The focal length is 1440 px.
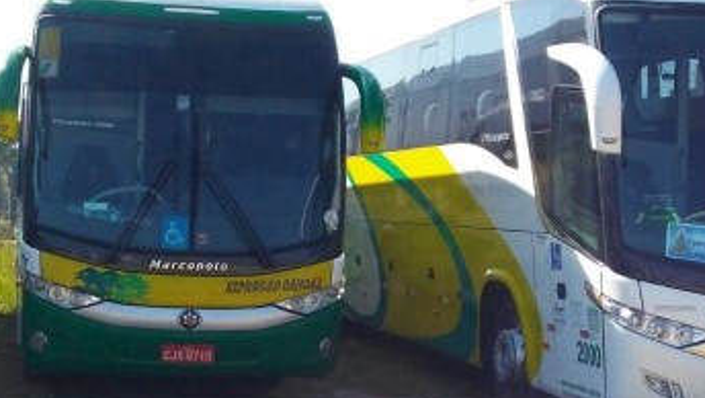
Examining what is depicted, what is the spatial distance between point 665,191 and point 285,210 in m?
3.04

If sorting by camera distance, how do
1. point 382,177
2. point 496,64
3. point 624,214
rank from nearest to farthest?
point 624,214 → point 496,64 → point 382,177

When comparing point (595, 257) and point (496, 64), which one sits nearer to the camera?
point (595, 257)

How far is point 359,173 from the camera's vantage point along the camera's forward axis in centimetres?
1661

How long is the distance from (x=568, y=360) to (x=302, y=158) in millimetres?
2697

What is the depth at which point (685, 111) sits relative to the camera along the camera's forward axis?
34.6 feet

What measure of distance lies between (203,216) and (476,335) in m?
3.00

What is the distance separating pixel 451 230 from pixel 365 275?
2939 mm

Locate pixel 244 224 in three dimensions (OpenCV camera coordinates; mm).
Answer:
(-860, 204, 11452)

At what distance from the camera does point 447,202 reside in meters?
13.7

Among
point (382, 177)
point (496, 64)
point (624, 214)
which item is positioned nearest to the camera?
point (624, 214)

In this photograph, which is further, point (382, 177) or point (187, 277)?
point (382, 177)

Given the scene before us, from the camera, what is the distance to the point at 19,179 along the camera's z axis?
38.0ft

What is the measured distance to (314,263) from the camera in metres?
11.6

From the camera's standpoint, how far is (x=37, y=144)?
1139 cm

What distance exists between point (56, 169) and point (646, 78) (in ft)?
15.1

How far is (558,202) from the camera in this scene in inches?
439

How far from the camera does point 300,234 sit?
11.6 metres

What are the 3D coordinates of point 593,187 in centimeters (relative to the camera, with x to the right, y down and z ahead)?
(175, -8, 1058)

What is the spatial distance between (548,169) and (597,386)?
1.82 metres

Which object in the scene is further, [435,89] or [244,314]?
[435,89]

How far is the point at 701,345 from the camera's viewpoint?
10.0 meters

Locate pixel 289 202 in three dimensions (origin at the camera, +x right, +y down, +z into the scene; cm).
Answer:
(-51, 2, 1167)
